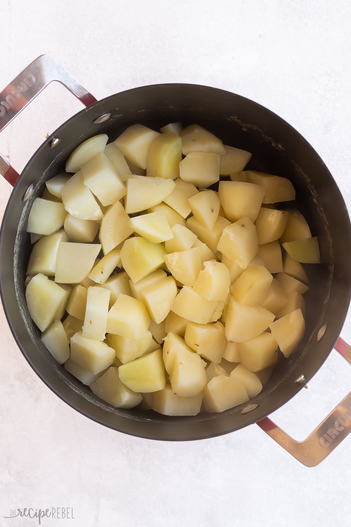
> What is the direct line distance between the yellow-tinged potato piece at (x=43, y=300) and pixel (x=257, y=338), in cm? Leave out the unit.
16.6
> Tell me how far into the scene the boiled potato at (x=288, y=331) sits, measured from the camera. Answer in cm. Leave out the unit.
37.3
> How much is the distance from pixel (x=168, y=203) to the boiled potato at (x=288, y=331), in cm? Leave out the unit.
13.7
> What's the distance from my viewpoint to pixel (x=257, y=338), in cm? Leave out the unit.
37.7
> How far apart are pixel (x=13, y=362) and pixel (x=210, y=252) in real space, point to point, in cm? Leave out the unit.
18.6
